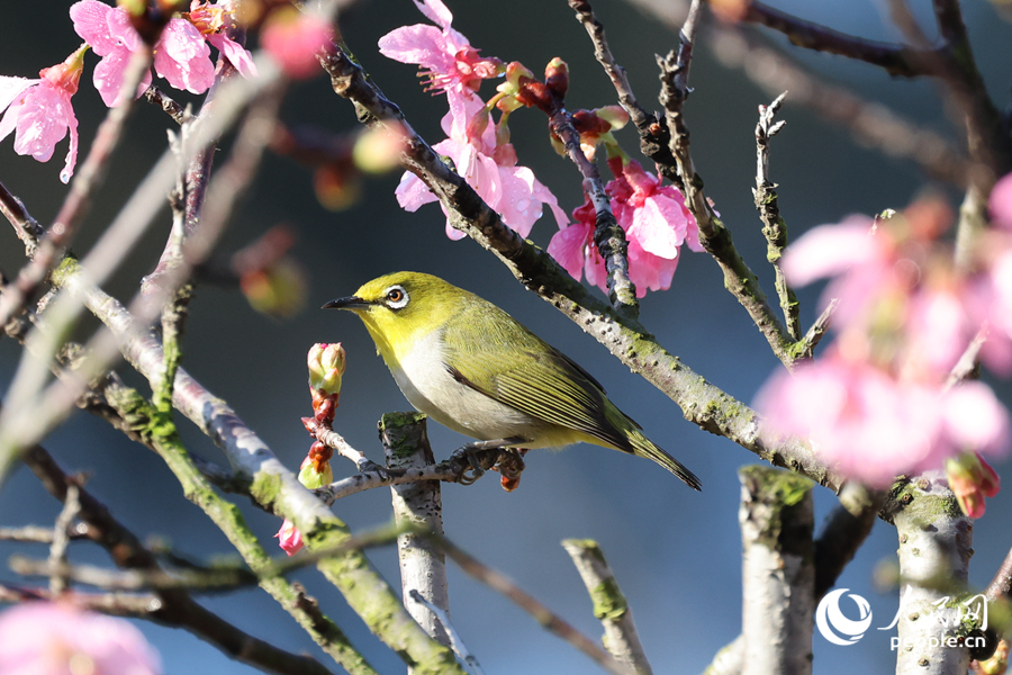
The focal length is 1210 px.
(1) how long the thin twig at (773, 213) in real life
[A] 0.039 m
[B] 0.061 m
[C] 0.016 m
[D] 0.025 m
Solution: B
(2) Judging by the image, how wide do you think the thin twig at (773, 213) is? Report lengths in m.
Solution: 0.005 m
